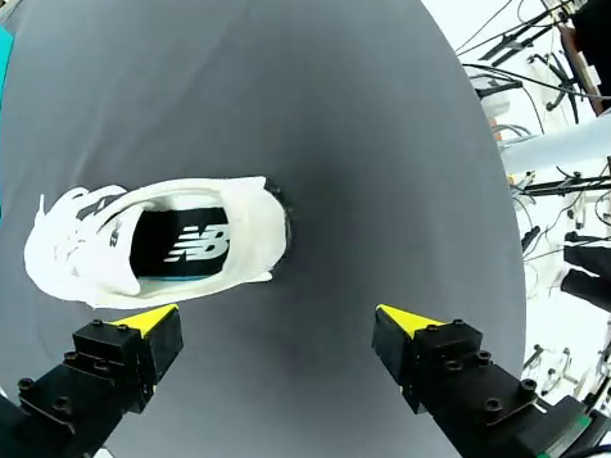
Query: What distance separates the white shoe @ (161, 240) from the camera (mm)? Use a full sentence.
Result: In this image, the depth of the white shoe @ (161, 240) is roughly 193 mm.
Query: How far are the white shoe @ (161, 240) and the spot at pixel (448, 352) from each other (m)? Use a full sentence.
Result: The real-world distance between the white shoe @ (161, 240) and the spot at pixel (448, 352) is approximately 0.203 m.
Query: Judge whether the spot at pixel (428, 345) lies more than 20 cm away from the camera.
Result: No
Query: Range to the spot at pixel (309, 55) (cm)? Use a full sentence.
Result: In camera coordinates, the spot at pixel (309, 55) has a depth of 24.1 cm.
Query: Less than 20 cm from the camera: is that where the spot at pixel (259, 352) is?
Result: No
